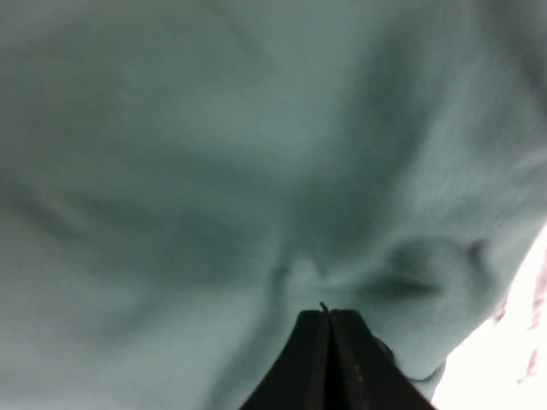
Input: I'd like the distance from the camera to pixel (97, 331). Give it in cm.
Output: 18.4
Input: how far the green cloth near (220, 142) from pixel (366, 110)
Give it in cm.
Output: 4.4
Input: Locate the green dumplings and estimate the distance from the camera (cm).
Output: green dumplings not found
